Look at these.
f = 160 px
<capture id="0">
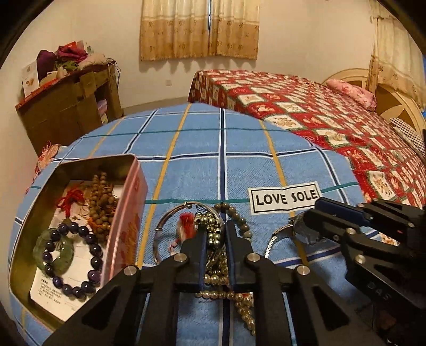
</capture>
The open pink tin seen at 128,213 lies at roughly 0.129m from the camera.
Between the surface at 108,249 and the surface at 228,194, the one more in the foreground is the surface at 108,249.
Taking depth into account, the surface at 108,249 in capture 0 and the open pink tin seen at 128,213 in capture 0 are 0.044m apart.
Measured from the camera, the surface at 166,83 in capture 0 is 1.739m away.
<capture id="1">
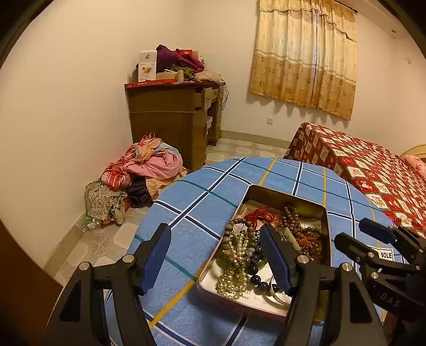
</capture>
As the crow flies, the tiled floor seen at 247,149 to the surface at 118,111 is 1.548m.
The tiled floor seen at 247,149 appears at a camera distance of 2.023m.
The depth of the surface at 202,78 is 1.246m.
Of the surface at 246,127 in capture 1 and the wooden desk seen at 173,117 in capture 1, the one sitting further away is the surface at 246,127 in capture 1.
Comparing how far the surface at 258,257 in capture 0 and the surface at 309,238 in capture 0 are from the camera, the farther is the surface at 309,238 in capture 0.
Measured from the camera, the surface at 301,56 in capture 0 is 1.688m away.
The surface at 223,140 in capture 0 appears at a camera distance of 0.255m.
